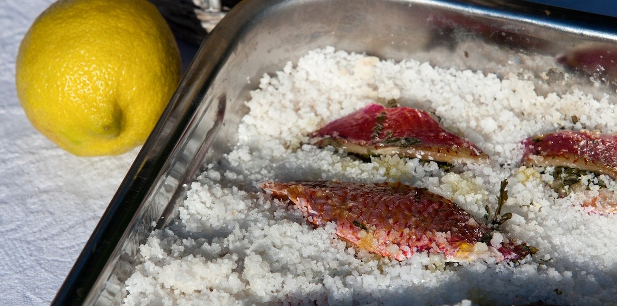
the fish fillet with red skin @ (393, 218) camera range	38cm
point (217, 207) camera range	40cm
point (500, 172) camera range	41cm
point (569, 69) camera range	44cm
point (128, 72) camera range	43cm
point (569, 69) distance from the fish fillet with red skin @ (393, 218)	13cm
